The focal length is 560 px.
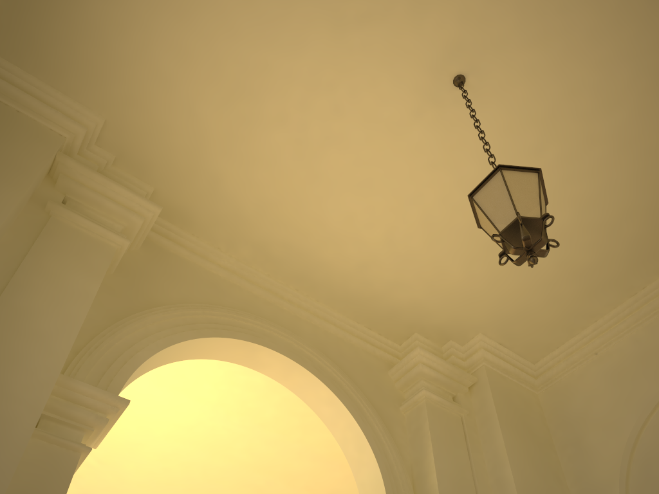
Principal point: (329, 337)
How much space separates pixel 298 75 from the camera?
189 inches

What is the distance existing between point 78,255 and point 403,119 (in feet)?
9.92

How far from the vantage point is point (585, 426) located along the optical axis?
654 cm

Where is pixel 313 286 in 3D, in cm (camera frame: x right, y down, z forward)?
(-18, -57, 642)

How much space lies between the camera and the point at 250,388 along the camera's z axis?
7869 millimetres

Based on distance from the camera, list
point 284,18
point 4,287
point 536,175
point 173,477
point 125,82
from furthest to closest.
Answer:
point 173,477 > point 125,82 > point 284,18 > point 4,287 > point 536,175

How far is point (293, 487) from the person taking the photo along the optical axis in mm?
9727

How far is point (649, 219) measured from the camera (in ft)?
19.0

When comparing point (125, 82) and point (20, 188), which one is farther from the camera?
point (125, 82)

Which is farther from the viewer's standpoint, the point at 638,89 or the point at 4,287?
the point at 638,89

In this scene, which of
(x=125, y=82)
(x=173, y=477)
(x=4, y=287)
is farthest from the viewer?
(x=173, y=477)

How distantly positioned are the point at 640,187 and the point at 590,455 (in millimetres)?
2914

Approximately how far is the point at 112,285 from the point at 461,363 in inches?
165

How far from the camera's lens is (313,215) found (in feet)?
18.9

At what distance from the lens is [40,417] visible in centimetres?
388

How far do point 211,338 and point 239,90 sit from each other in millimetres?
2220

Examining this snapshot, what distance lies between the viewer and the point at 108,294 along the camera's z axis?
4.96m

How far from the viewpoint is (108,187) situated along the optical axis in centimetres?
502

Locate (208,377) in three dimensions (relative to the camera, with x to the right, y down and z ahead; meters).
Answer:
(-1.65, 0.55, 7.70)

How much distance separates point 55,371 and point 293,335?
267cm

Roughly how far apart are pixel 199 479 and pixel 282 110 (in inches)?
260

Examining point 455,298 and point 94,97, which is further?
point 455,298

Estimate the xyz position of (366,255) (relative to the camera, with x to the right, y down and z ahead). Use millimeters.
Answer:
(401, -881, 6115)
